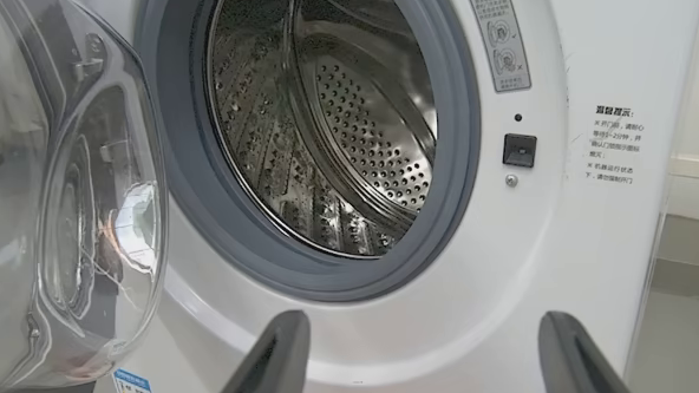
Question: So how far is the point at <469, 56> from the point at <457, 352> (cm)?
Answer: 22.9 cm.

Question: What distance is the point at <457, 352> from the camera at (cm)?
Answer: 46.0 cm.

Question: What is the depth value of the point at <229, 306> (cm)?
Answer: 60.2 cm.

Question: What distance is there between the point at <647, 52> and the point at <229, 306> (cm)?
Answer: 44.6 cm.

